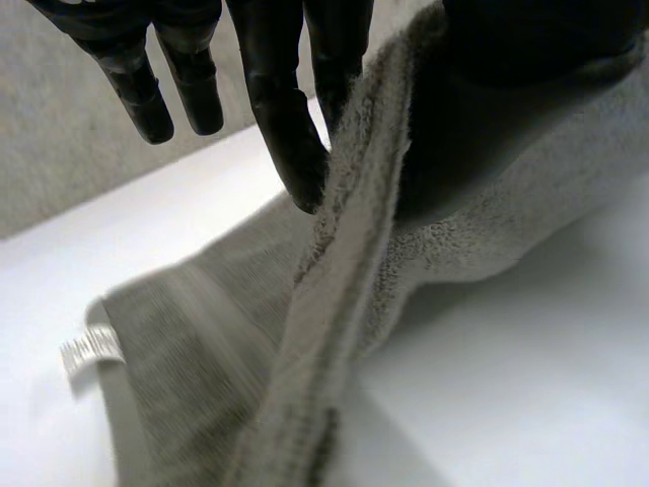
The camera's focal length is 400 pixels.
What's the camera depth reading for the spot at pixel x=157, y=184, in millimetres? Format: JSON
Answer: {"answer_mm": 615}
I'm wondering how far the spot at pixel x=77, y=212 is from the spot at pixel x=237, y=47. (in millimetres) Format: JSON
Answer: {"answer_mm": 376}
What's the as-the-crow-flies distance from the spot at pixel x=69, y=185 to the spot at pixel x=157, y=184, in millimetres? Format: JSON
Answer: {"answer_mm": 145}
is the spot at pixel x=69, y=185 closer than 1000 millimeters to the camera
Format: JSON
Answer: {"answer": true}
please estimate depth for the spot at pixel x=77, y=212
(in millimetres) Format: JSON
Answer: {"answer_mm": 615}
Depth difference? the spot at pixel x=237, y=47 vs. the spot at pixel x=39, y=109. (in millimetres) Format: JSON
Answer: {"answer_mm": 103}
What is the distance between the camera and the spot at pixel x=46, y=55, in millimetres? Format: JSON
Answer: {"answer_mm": 552}
